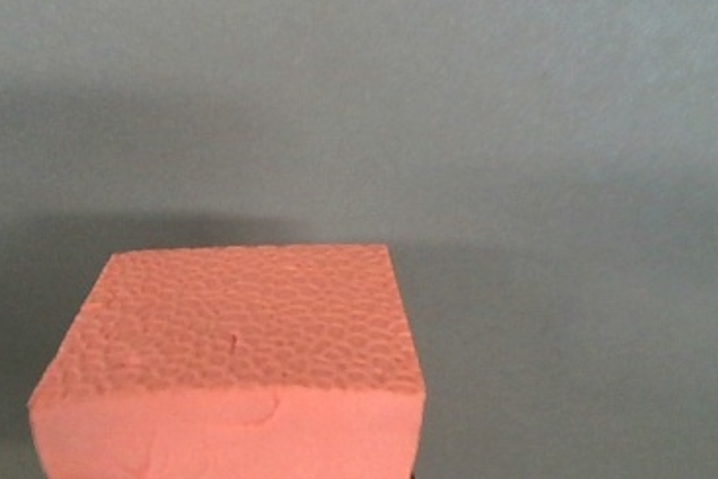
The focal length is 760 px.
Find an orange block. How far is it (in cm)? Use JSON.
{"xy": [225, 409], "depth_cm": 11.3}
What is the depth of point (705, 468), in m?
0.240
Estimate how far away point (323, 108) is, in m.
0.224
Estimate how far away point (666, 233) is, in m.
0.228
